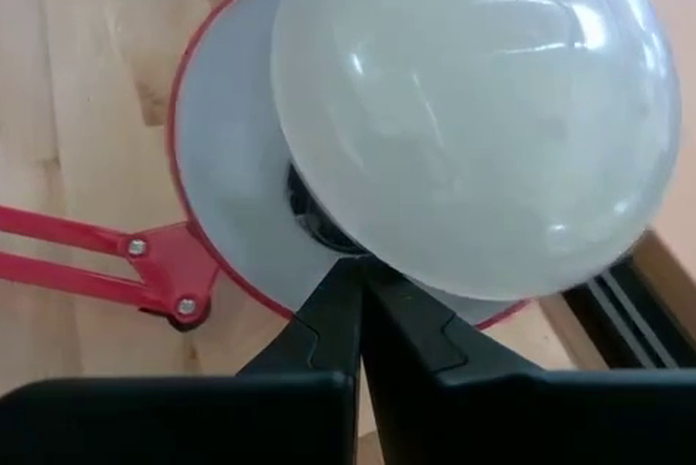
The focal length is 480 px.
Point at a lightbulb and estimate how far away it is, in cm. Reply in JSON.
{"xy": [476, 93], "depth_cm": 9.4}
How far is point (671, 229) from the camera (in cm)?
30.9
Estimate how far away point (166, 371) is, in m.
0.206
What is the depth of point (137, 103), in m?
0.291
